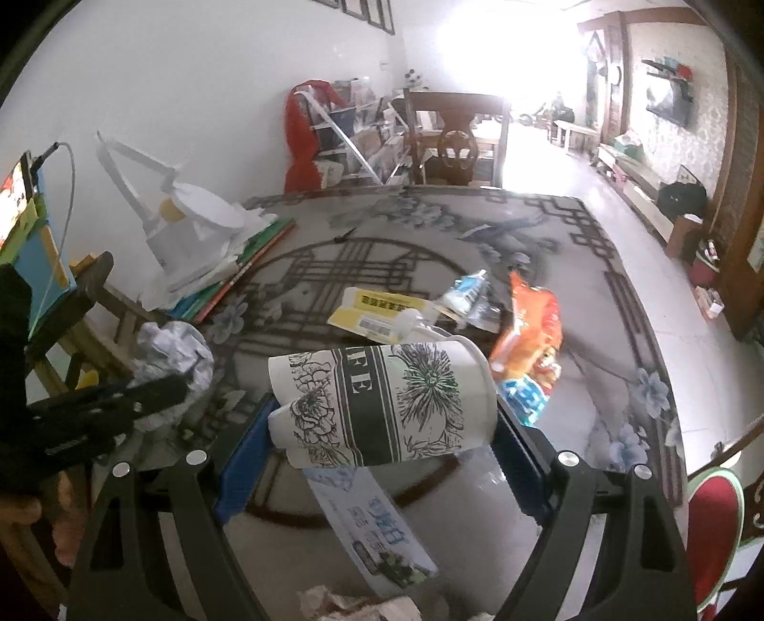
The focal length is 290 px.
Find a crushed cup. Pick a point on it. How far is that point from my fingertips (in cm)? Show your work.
Where the fingertips would meet: at (384, 403), depth ≈ 12.9 cm
Crushed cup: at (382, 401), depth ≈ 9.9 cm
Forward = object depth - fingertip depth = 9.9 - 12.9 = -3.0 cm
Right of the fingertips ≈ -0.1 cm
Down from the fingertips ≈ -0.9 cm
Straight-line distance = √(forward² + right² + down²) = √((-3.0)² + (-0.1)² + (-0.9)²) = 3.1 cm
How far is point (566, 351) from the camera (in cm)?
28.5
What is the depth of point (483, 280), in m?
0.307
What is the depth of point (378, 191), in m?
0.629
